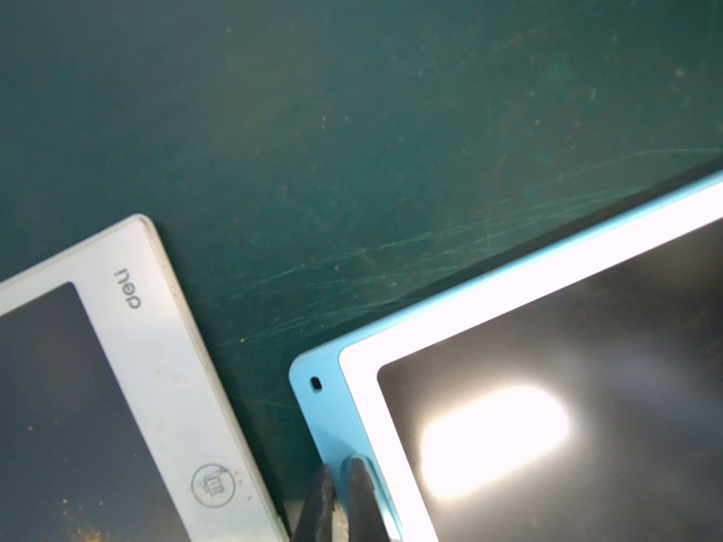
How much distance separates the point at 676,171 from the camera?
0.098 metres

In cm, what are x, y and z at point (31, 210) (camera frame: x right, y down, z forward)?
(-9.6, -1.7, 8.3)

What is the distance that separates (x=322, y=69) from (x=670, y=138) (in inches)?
4.03

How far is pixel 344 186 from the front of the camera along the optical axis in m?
0.090

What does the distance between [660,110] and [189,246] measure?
141 millimetres

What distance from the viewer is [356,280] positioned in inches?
3.58

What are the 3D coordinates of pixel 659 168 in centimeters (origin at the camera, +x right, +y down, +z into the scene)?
(8.6, -2.8, 9.8)

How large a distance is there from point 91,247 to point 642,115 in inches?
6.41

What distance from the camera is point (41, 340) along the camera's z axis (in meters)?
0.082

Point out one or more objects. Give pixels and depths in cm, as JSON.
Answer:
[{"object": "drawing tablet", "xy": [570, 375], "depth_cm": 9.5}, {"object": "white-framed tablet", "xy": [49, 400], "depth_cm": 8.2}]

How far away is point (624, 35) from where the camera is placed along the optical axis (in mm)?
96

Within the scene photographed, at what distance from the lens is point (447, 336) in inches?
3.62

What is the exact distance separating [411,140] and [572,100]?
0.047 m

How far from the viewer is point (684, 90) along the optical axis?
0.098 meters

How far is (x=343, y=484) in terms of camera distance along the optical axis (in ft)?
0.286
